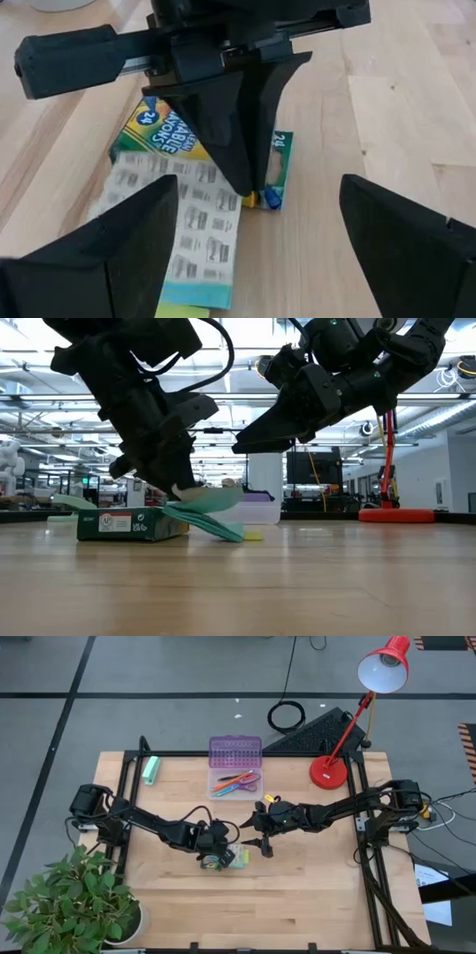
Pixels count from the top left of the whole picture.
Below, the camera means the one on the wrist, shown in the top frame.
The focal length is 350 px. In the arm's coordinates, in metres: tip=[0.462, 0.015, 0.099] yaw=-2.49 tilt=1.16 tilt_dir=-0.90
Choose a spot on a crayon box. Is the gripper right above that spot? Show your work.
Crayon box: at (161, 131)
Where the gripper would land: (254, 305)
Error right in the picture: about -0.057 m
Error up in the picture: about 0.097 m
Picture right, in the arm's axes = (cos(yaw), sin(yaw)) = (cos(-2.49), sin(-2.49)) = (-0.795, -0.606)
Picture up, in the arm's axes = (-sin(yaw), cos(yaw)) = (0.606, -0.795)
Move = error right * picture right + error up * picture up = -0.057 * (-0.795, -0.606) + 0.097 * (0.606, -0.795) = (0.104, -0.043) m
New position = tip + move = (0.462, 0.015) + (0.104, -0.043) = (0.566, -0.028) m
Length of the move = sqrt(0.104^2 + (-0.043)^2) = 0.113 m
Lined up (within 0.02 m)? 0.113 >= 0.02, so no
